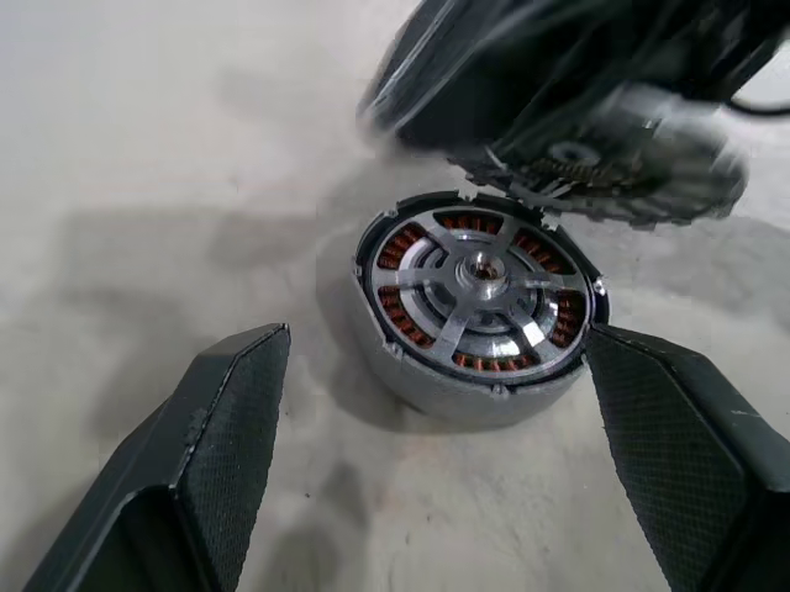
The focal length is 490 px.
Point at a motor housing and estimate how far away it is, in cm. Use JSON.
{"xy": [475, 304], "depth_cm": 16.3}
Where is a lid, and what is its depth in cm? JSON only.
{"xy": [616, 173], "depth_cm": 13.4}
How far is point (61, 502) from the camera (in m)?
0.137
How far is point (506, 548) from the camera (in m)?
0.142
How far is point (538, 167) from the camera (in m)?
0.135
